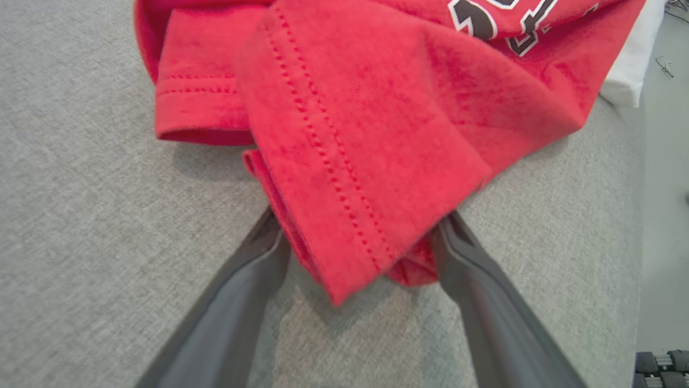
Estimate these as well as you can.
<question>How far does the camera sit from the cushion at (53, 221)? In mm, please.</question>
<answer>97 mm</answer>
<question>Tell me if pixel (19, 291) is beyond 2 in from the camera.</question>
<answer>yes</answer>
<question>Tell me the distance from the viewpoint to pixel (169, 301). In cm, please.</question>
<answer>9.1 cm</answer>
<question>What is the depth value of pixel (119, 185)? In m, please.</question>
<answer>0.107 m</answer>
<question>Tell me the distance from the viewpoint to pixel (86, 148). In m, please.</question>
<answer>0.114 m</answer>
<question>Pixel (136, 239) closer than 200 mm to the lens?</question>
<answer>yes</answer>
